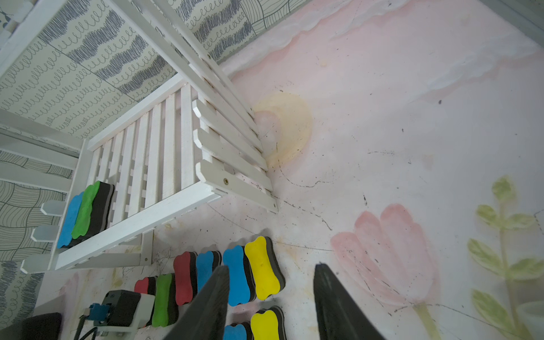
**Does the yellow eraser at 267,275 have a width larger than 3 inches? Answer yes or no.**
no

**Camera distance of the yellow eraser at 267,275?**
approximately 10.1 inches

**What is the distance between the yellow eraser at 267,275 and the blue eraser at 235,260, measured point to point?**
approximately 2.2 inches

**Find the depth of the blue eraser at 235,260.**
approximately 11.2 inches

